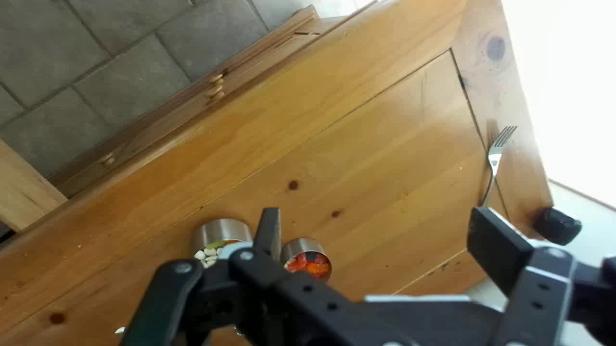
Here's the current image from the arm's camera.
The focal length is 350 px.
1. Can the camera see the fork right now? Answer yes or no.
Yes.
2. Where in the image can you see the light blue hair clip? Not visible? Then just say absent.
absent
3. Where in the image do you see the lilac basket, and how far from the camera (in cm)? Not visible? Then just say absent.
absent
